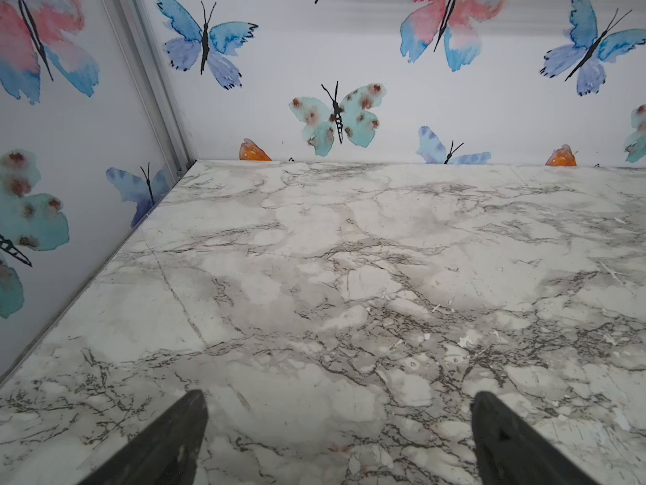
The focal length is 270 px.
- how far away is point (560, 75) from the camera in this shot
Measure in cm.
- Roughly 39.3 centimetres.
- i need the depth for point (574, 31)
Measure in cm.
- Roughly 36.4 centimetres.
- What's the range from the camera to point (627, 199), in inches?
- Roughly 14.3 inches.
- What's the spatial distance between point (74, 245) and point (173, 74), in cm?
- Roughly 26.4 centimetres.
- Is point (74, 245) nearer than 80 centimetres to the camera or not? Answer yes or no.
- Yes.
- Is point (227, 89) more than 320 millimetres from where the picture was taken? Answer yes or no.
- Yes.
